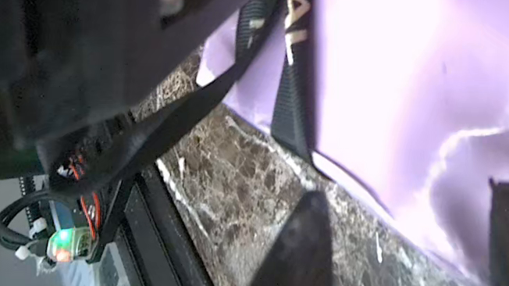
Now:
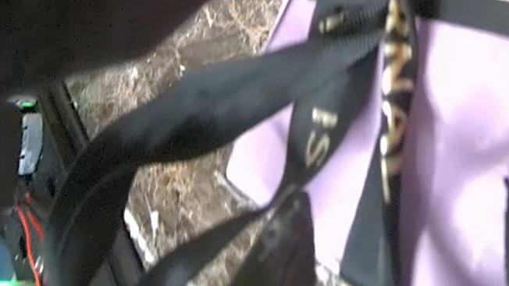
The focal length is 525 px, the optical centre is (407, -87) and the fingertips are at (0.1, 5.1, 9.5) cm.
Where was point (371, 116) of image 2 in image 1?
[283, 11]
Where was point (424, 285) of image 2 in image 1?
[326, 130]
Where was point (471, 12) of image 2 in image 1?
out of view
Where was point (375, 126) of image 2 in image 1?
[284, 14]
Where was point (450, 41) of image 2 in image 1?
out of view
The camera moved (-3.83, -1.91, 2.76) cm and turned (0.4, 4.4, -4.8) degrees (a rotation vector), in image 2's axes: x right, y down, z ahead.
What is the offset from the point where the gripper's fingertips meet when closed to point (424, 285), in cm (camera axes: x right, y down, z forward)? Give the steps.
Same point in image 1: (326, 130)
Lens distortion: small
Corrected for the turn = (326, 130) rotated by (-0.4, -4.4, 4.8) degrees = (265, 128)
Shift in x = 265 − 424 = -159 px
Pixels from centre = 265 − 407 = -142 px
Depth = (focal length × move right − pixels from centre × move ahead) / shift = (525 × (-3.83) − (-142) × 2.76) / (-159) = (-2010.75 − (-391.92)) / (-159) = -1618.83 / (-159) = 10.2 cm
Right of the camera ≈ 0.3 cm
Down from the camera ≈ 6.7 cm
Offset = (right, down, depth) − fingertips = (0.3, 6.7, 10.2) − (0.1, 5.1, 9.5) = (0.2, 1.6, 0.7) cm
Between the fingers? maybe
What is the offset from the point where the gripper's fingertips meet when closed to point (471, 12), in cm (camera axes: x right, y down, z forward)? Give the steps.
Same point in image 1: out of view, so can't triangulate
Depth by eye ≈ 11.1 cm
Right of the camera ≈ 1.4 cm
Down from the camera ≈ 1.9 cm
Offset = (right, down, depth) − fingertips = (1.4, 1.9, 11.1) − (0.1, 5.1, 9.5) = (1.3, -3.2, 1.6) cm
Between the fingers? no
